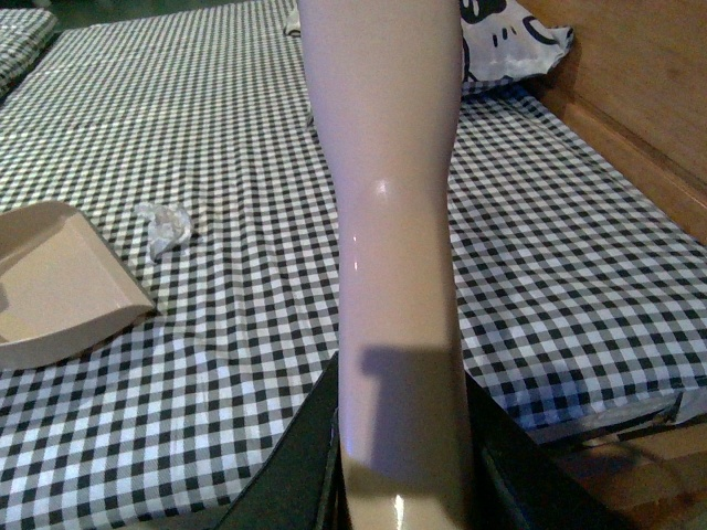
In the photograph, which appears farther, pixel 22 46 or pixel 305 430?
pixel 22 46

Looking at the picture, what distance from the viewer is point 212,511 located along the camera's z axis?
356mm

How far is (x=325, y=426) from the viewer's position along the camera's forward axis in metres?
0.073

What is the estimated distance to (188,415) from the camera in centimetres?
38.2

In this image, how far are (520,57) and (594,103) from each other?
136mm

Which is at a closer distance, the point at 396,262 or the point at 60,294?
the point at 396,262

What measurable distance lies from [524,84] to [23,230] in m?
0.812

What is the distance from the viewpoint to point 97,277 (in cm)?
49.9

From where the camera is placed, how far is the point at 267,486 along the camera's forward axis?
0.204ft

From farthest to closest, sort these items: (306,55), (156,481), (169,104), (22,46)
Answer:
(22,46) > (169,104) > (156,481) > (306,55)

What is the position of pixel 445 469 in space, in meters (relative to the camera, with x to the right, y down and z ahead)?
(0.015, 0.032, 0.070)

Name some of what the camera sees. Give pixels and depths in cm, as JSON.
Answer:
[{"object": "pale brush handle", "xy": [387, 221], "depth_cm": 8.4}, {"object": "dustpan", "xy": [56, 287], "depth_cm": 49.6}, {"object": "trash", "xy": [165, 228], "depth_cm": 53.5}]

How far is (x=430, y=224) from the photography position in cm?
8.5

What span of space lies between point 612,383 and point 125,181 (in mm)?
680

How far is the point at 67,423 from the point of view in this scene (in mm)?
385

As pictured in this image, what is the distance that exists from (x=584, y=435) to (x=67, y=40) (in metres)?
1.515

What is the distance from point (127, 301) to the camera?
46.7cm

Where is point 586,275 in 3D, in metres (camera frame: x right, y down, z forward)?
(0.246, 0.006, 0.461)
